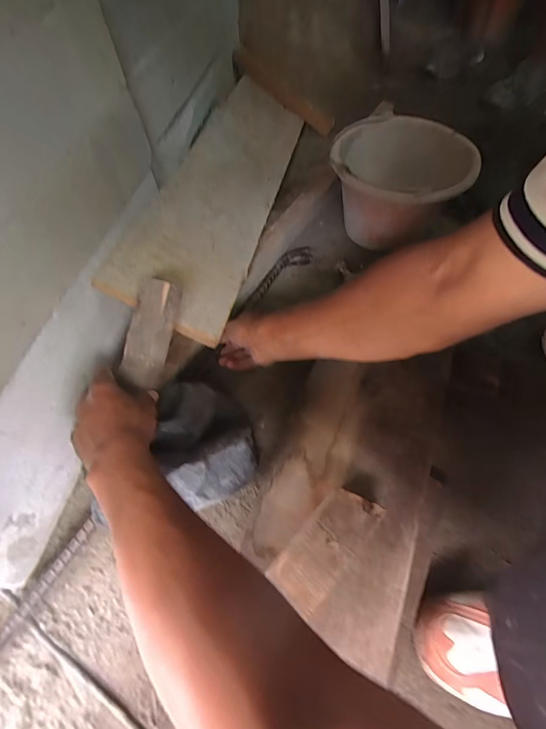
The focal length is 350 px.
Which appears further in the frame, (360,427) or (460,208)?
(460,208)

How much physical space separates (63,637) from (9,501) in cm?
18.3

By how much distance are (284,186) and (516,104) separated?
2.625ft

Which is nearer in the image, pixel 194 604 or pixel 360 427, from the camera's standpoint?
pixel 194 604

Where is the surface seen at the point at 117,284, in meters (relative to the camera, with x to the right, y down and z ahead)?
(-0.210, -0.109, 0.474)

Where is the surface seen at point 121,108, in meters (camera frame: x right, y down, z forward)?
(-0.203, -0.343, 0.470)

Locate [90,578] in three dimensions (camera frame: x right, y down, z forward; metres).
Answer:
(-0.237, 0.278, 0.455)

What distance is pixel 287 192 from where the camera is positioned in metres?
0.754

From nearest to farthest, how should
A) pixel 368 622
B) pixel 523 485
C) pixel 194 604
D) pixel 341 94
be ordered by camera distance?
pixel 194 604 < pixel 368 622 < pixel 523 485 < pixel 341 94

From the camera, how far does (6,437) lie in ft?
1.214

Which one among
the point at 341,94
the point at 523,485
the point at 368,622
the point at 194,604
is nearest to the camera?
the point at 194,604

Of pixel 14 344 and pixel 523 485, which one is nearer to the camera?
pixel 14 344

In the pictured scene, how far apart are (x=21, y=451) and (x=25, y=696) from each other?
27.7cm

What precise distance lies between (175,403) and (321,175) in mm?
602

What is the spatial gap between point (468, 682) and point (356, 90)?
132.0 cm

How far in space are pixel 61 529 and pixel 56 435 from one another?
14.4 centimetres

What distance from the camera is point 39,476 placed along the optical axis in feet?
1.417

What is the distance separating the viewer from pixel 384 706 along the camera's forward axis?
16.7 cm

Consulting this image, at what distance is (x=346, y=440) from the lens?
45.2cm

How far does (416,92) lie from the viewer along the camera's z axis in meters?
1.085

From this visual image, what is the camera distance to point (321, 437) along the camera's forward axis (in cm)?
45.2

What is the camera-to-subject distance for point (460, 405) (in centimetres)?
54.2

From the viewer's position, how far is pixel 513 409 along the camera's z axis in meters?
0.544
